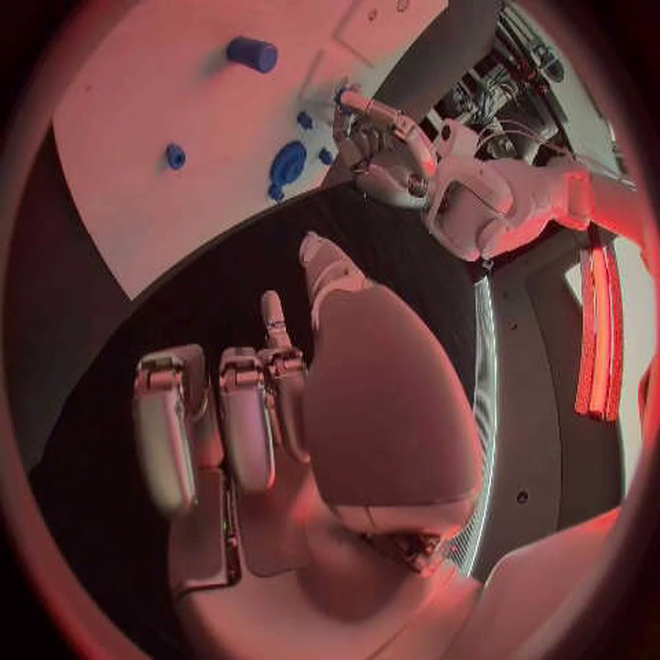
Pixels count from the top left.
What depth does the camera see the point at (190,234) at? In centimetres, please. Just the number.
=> 17.8
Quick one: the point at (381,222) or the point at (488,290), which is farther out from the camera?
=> point at (488,290)
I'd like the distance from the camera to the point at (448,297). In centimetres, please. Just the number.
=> 144.5
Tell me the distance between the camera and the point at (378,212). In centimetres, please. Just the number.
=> 114.3
